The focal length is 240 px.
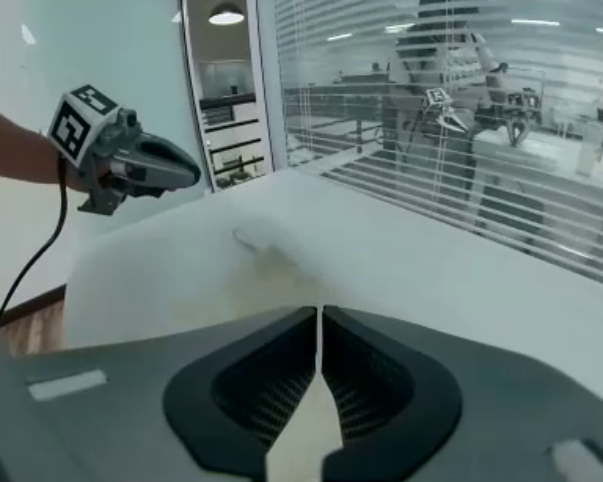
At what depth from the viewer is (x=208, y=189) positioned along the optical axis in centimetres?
166.7

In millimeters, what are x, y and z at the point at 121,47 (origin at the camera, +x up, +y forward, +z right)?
(1037, 908, -1075)

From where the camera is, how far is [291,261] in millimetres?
372

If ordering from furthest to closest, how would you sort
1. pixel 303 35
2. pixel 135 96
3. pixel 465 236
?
1. pixel 135 96
2. pixel 303 35
3. pixel 465 236

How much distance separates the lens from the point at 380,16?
317 mm

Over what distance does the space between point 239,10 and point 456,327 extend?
4.017m

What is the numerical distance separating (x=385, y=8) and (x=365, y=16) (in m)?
0.051

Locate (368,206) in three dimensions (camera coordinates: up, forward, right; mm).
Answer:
(72, 491, 143)

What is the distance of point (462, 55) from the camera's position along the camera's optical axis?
261mm

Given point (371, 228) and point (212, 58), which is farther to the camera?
point (212, 58)

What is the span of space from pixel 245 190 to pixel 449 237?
485 mm

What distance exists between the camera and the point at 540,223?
0.286 meters

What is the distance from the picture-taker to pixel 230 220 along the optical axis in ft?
1.603

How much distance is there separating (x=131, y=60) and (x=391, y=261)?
1.673 m

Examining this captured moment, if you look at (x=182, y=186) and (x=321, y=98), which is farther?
(x=321, y=98)

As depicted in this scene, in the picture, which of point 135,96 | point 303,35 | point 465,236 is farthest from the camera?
point 135,96

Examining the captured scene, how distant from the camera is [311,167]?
0.663 metres

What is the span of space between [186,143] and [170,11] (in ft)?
2.809

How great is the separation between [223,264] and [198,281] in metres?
0.048

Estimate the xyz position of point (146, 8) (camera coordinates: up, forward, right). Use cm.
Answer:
(128.5, 84.8, -95.7)

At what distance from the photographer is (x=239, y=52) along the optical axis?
3.074 meters

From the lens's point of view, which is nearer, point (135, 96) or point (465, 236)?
point (465, 236)

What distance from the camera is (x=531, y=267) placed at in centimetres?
28.3
